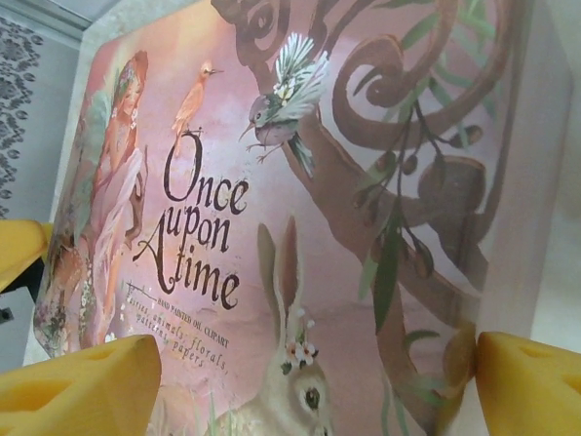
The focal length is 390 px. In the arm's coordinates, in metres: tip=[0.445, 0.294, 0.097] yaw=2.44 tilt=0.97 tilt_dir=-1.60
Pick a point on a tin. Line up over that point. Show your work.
Tin: pixel (341, 262)
Where the gripper would land: (314, 353)
Error right in the picture ≈ 0.012 m
Error up in the picture ≈ 0.021 m
Picture right, in the arm's axes = (cos(yaw), sin(yaw)) = (cos(2.44), sin(2.44)) = (-0.764, 0.645)
Picture up, in the arm's axes = (-sin(yaw), cos(yaw)) = (-0.645, -0.764)
Move = error right × picture right + error up × picture up = 0.012 × (-0.764, 0.645) + 0.021 × (-0.645, -0.764) = (-0.023, -0.008) m
New position = tip + move = (0.445, 0.294) + (-0.023, -0.008) = (0.422, 0.286) m
Distance to move = √((-0.023)² + (-0.008)²) = 0.024 m
Lined up to begin with (within 0.02 m)? 0.024 ≥ 0.02, so no
